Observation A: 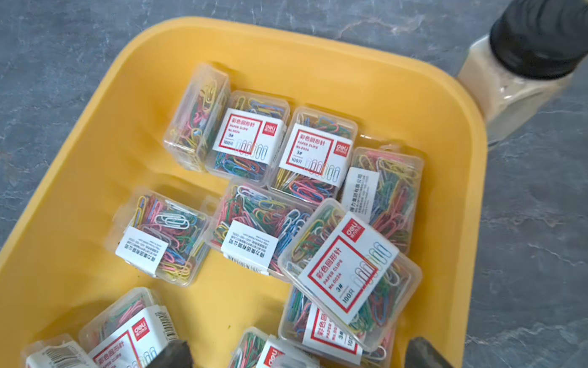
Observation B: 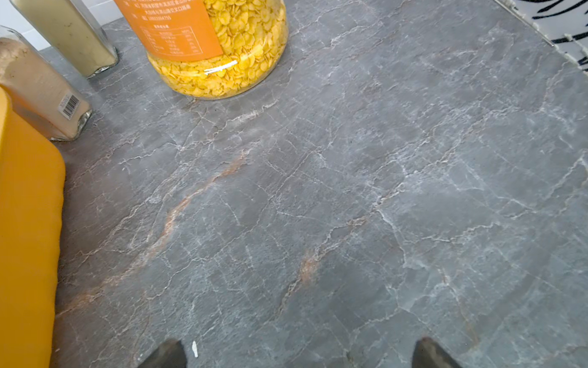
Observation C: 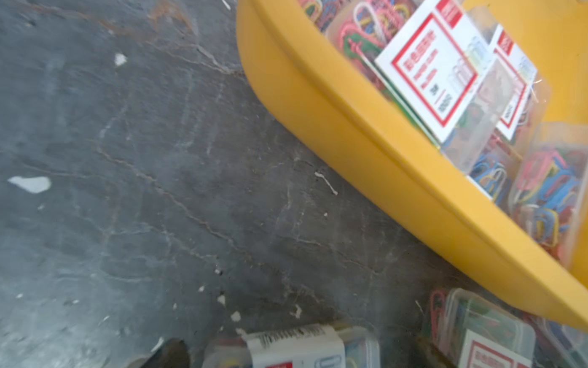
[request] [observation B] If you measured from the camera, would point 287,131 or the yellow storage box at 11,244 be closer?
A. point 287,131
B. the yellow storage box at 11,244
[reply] B. the yellow storage box at 11,244
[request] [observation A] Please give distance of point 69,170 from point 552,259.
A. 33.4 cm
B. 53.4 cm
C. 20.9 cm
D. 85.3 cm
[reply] A. 33.4 cm
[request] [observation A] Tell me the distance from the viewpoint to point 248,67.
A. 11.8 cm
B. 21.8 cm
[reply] B. 21.8 cm
